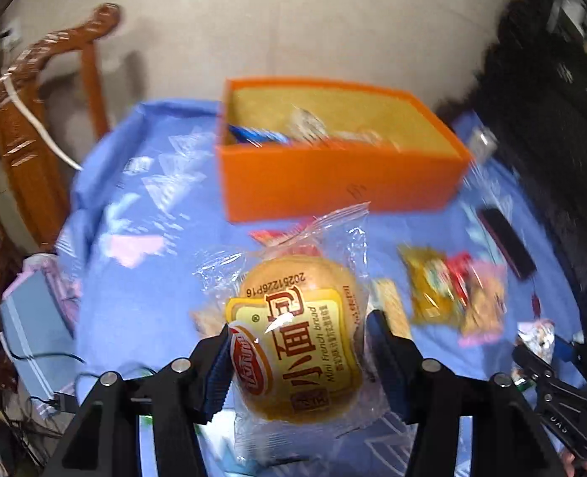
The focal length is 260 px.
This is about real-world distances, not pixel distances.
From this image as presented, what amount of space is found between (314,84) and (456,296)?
0.391 m

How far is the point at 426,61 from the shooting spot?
43.4 cm

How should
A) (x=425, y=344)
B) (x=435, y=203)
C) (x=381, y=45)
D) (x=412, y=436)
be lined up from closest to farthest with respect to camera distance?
(x=412, y=436) < (x=425, y=344) < (x=435, y=203) < (x=381, y=45)

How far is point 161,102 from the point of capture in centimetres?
42.2

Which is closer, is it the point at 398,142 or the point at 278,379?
the point at 278,379

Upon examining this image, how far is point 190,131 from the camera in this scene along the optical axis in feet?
1.493

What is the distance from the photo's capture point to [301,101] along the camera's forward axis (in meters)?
0.408

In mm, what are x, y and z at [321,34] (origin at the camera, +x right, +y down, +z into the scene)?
(49, -410, 396)

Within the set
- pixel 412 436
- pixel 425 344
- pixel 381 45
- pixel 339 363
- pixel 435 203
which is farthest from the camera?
pixel 381 45

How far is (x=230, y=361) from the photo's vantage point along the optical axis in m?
0.091

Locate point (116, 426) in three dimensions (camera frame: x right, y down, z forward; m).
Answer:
(-0.049, 0.049, 0.043)

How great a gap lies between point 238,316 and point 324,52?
1.772 ft

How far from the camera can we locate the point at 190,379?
0.223 feet

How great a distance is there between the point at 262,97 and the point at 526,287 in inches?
21.92

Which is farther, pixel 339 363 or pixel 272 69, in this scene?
pixel 272 69

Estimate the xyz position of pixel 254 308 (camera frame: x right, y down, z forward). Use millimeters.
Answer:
(-14, 26, 92)

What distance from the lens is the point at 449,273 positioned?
0.857ft

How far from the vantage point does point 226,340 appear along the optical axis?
91 mm

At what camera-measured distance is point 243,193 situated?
0.933 feet

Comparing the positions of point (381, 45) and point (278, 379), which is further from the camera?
point (381, 45)

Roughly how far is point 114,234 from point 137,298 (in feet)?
0.377

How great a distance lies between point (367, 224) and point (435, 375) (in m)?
0.295

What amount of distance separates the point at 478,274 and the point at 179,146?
511 mm
